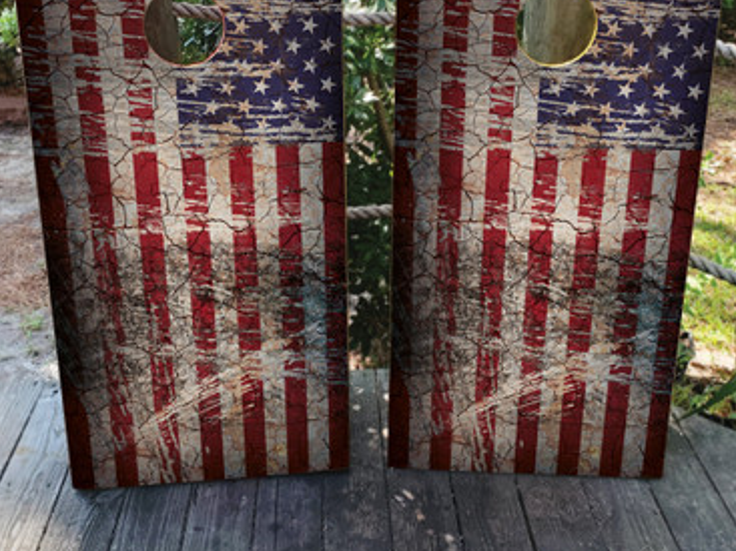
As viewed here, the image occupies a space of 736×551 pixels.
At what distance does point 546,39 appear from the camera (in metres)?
2.29

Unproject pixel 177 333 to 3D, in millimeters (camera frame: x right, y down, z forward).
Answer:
(-351, 107, 1859)

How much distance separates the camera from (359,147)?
2768mm

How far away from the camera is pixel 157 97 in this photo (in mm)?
1691

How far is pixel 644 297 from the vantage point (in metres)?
1.86

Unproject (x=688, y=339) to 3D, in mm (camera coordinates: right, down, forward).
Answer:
(893, 178, 2793)

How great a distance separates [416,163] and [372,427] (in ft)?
2.10

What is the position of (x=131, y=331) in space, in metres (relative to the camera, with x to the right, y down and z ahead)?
(-0.43, 0.10, 1.85)

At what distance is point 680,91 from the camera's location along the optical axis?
5.54 feet

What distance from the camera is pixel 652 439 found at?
6.39ft

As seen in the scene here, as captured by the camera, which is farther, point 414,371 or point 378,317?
point 378,317

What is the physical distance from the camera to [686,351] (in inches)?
104

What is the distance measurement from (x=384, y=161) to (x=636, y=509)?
1.26 m

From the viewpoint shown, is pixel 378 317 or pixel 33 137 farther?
pixel 378 317

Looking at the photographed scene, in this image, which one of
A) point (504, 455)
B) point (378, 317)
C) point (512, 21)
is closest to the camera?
point (512, 21)

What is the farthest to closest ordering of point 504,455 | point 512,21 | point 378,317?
point 378,317 > point 504,455 > point 512,21

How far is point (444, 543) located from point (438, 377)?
31 centimetres

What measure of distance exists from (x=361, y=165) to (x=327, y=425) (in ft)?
3.43

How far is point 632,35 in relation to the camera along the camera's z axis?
1.66m

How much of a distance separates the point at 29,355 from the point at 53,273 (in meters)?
2.35

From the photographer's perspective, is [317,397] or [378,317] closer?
[317,397]

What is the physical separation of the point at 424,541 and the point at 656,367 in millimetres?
544

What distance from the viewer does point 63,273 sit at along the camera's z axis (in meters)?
1.80
